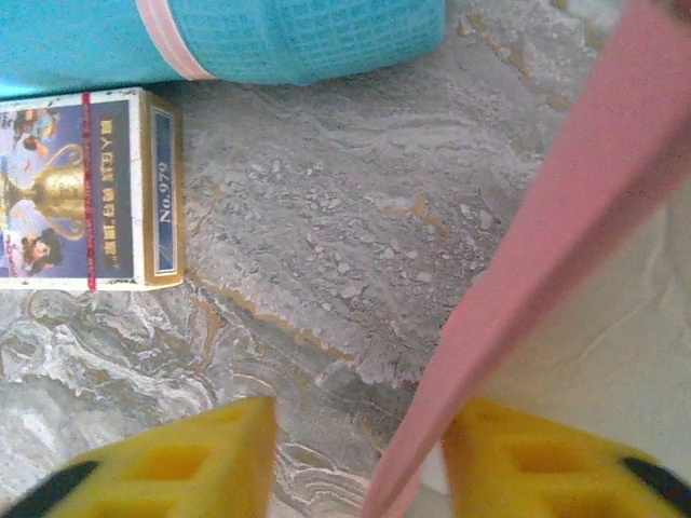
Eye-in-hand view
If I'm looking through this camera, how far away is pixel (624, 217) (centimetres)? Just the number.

10.0

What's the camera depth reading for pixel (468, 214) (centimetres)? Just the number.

12.2

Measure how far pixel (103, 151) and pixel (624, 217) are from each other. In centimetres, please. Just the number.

14.3

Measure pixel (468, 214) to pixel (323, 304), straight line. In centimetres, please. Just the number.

5.1

